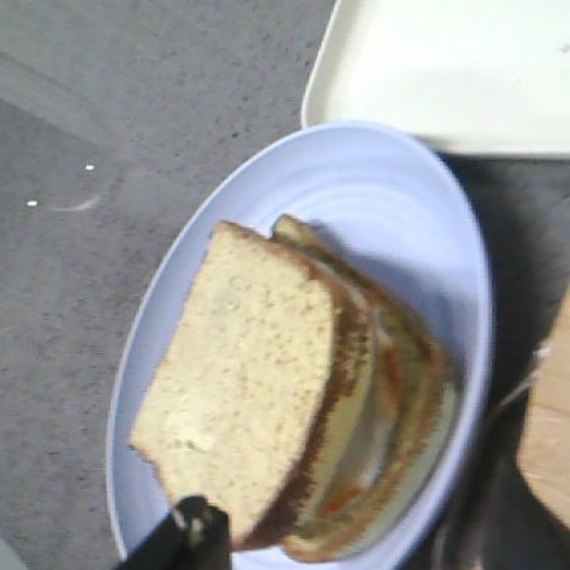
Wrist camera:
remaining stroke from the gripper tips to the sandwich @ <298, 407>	13cm
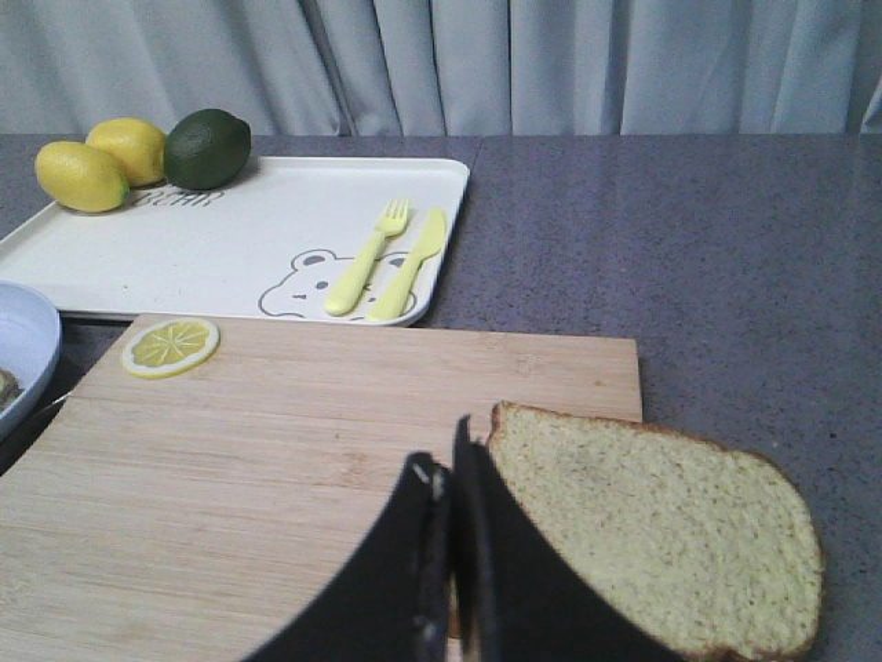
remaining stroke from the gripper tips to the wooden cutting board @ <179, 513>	18cm
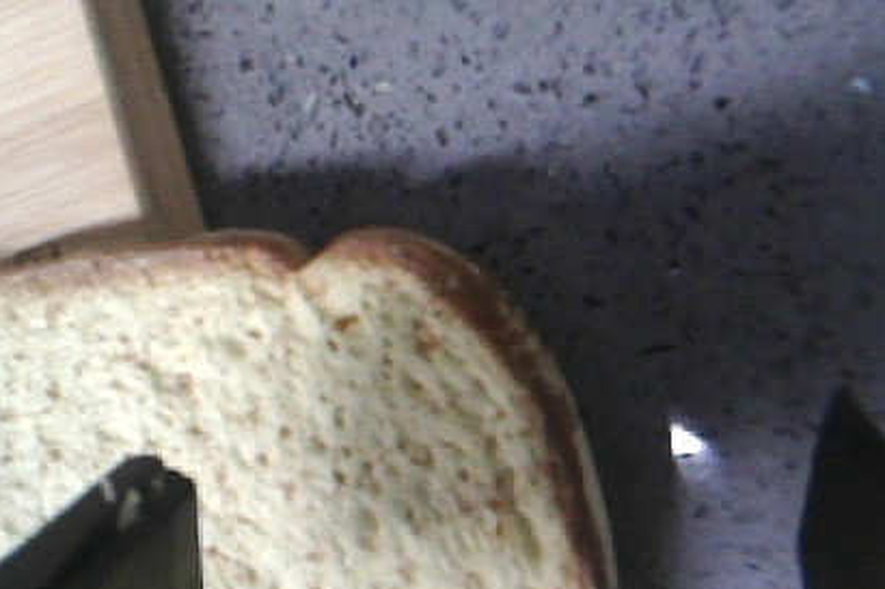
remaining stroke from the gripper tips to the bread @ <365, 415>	3cm
